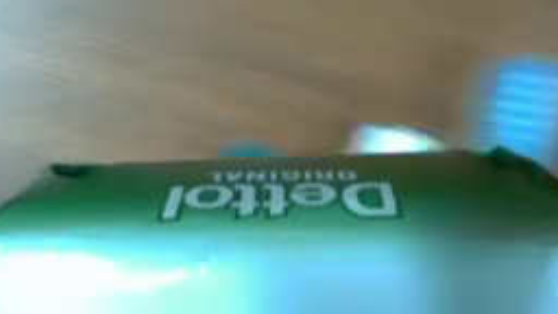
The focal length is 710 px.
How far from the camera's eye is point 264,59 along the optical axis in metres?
0.241

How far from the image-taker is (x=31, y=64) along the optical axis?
23.4cm

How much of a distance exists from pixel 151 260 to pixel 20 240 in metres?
0.011

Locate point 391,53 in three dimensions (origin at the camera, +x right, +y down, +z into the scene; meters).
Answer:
(0.038, -0.035, 0.244)

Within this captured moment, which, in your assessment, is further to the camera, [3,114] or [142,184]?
[3,114]

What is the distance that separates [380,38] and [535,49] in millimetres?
56

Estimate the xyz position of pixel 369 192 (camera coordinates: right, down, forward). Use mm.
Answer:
(8, 3, 65)

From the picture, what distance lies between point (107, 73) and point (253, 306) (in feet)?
0.628

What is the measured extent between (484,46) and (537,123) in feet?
0.109

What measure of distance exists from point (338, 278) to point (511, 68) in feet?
0.692

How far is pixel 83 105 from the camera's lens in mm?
236

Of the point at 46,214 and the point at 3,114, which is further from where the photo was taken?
the point at 3,114

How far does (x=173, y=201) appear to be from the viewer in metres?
0.063

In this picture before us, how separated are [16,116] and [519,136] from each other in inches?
6.78

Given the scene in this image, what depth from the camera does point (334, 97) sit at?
0.799ft

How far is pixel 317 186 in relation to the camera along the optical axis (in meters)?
0.067

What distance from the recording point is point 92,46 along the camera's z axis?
0.772 ft

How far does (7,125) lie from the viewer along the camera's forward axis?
23.4cm

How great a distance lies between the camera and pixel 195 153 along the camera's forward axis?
0.240m

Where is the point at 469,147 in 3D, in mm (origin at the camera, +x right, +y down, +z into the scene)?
(67, -3, 249)

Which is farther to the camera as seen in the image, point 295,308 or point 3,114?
point 3,114
